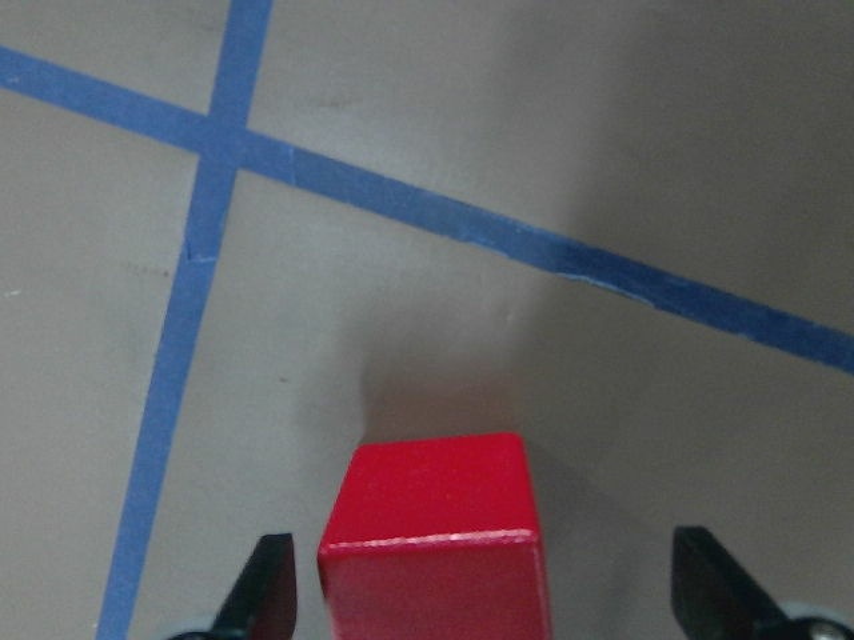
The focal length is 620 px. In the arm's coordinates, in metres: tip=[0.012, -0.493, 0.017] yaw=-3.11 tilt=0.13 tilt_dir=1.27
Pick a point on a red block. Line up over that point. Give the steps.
Red block: at (431, 550)
Spot straight below the gripper: (478, 544)
Offset right in the image ~ -0.011 m
Offset up in the image ~ 0.015 m
Image right, in the arm's axes = (cos(yaw), sin(yaw)) = (cos(-3.11), sin(-3.11)) = (-1.000, -0.032)
Image up, in the arm's axes = (-sin(yaw), cos(yaw)) = (0.032, -1.000)
Move = offset right * image right + offset up * image up = -0.011 * (-1.000, -0.032) + 0.015 * (0.032, -1.000) = (0.011, -0.015) m
Goal = tip + move = (0.012, -0.493) + (0.011, -0.015) = (0.023, -0.508) m
Length of the move = sqrt(0.011**2 + (-0.015)**2) = 0.019 m
Lined up before moving (within 0.02 m)? 0.019 < 0.02, so yes
